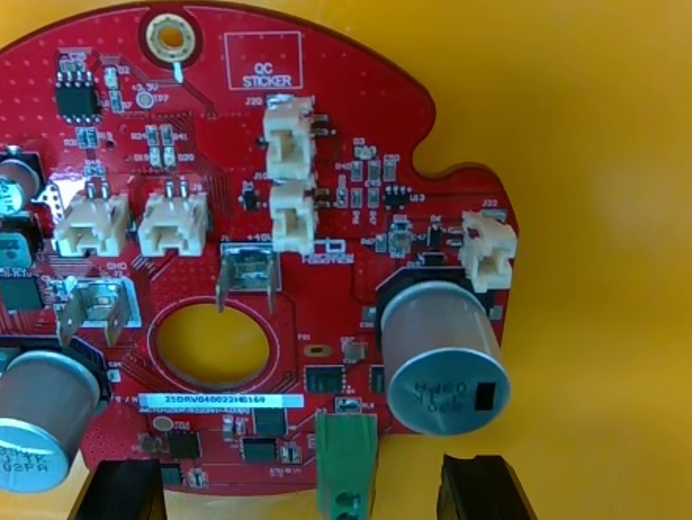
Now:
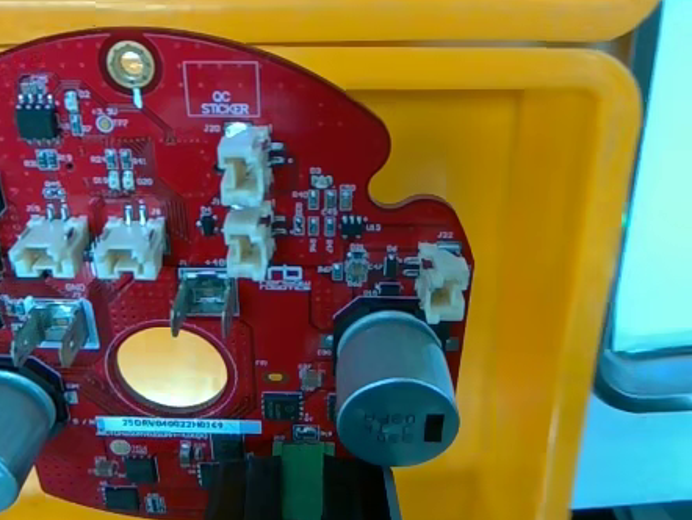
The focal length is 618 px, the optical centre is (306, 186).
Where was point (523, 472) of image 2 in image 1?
out of view
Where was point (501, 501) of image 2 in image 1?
out of view
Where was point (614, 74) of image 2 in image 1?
out of view
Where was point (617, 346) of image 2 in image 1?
out of view
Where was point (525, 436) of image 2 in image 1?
out of view
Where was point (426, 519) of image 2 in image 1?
out of view
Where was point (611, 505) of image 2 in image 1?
out of view
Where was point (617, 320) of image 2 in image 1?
out of view
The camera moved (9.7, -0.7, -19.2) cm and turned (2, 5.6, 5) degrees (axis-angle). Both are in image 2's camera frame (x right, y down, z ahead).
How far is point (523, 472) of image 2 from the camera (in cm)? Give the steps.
In image 1: out of view, so can't triangulate
Estimated depth ≈ 30.1 cm
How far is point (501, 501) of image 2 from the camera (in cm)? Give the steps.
In image 1: out of view, so can't triangulate
Estimated depth ≈ 32.9 cm
